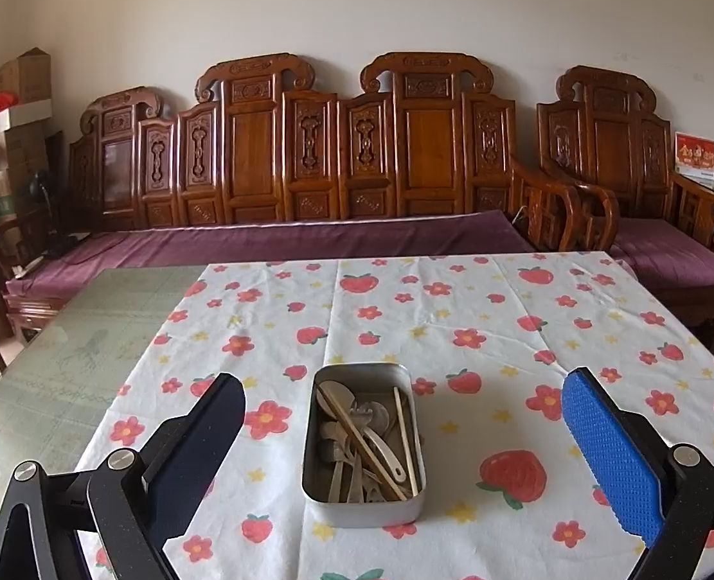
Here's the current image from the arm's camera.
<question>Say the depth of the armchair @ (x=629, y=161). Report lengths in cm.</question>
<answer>about 133.8 cm</answer>
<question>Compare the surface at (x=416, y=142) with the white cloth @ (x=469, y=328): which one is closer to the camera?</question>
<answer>the white cloth @ (x=469, y=328)</answer>
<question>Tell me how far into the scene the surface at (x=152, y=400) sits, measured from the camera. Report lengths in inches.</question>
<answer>about 20.9 in</answer>
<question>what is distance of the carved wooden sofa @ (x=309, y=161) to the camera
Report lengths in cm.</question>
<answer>about 147.6 cm</answer>
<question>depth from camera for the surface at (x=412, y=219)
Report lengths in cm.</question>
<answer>about 144.7 cm</answer>
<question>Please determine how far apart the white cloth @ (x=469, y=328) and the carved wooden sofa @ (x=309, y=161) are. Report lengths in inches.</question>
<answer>about 42.1 in</answer>
